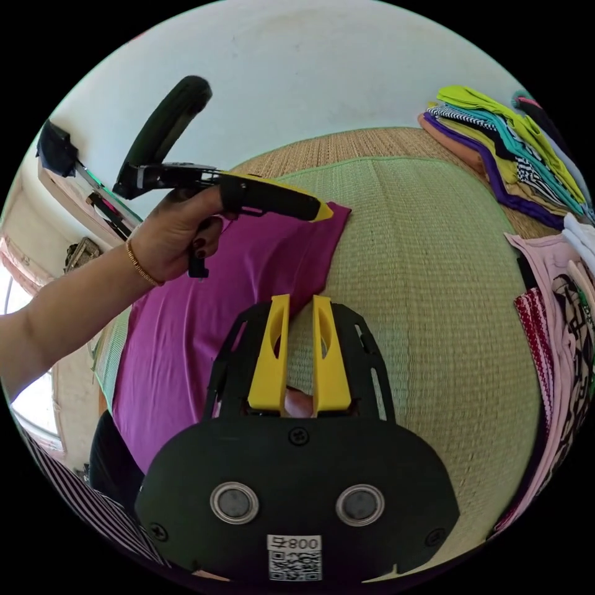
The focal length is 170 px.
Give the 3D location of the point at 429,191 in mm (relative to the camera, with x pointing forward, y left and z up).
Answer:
(178, -188, 159)

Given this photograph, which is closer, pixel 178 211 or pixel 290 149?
pixel 178 211

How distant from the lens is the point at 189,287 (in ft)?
0.932

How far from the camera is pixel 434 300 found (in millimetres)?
131

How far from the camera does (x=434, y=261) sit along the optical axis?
0.144 meters

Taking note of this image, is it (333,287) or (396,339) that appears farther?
(333,287)

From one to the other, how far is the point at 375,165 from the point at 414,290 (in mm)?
256

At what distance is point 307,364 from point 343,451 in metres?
0.116

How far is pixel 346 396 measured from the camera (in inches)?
2.40

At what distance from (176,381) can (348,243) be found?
0.306m

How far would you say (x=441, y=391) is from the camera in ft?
0.330

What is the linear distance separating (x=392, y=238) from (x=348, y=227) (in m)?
0.057

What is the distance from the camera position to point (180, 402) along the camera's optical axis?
0.187 metres

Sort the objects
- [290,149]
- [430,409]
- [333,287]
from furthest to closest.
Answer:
[290,149], [333,287], [430,409]

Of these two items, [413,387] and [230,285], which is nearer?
[413,387]

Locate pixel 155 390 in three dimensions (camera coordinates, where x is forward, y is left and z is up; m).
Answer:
(0.217, 0.251, -0.156)

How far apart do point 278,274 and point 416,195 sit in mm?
224

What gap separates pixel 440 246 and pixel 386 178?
0.512ft

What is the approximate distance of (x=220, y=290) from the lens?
0.243 meters

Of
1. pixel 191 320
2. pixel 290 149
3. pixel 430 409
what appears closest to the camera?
pixel 430 409

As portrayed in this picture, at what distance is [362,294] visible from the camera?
162mm

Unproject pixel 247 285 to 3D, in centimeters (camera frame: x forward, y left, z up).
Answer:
(22.2, 6.8, 2.1)

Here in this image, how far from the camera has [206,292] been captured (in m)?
0.255
